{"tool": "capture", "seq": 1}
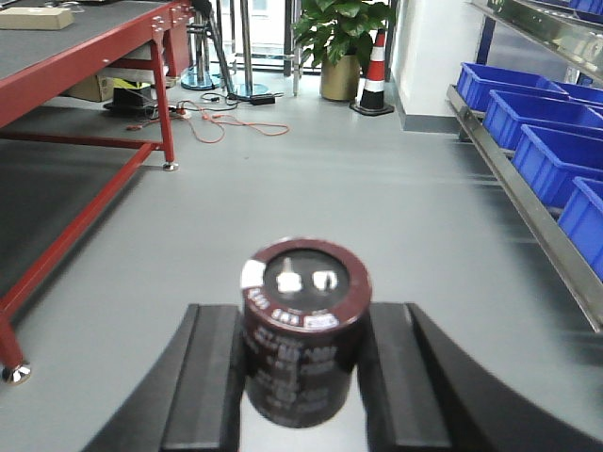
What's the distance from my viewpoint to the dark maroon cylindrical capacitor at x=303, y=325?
Around 0.3 ft
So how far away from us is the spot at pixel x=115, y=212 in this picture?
Around 6.7 ft
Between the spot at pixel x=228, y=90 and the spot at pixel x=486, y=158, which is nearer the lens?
The spot at pixel x=486, y=158
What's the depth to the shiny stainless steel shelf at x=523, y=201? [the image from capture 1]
Around 5.4 ft
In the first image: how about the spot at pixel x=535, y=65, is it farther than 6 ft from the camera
Yes
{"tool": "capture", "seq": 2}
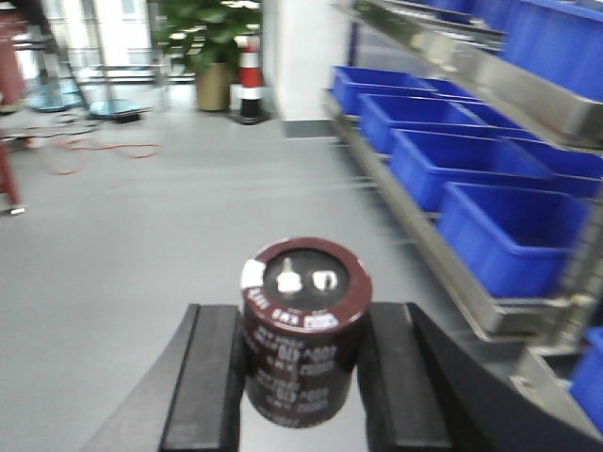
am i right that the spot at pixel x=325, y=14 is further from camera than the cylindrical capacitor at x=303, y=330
Yes
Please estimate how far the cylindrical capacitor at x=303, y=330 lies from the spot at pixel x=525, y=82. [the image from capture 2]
Around 3.7 ft
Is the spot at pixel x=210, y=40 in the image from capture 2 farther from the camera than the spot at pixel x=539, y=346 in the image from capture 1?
Yes
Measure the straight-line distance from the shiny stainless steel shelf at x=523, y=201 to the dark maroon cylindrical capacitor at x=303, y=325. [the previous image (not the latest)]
Around 5.7 ft
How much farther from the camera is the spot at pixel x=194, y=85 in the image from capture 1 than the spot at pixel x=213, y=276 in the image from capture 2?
5.9 ft
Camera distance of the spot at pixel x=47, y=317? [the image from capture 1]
Around 4.9 ft
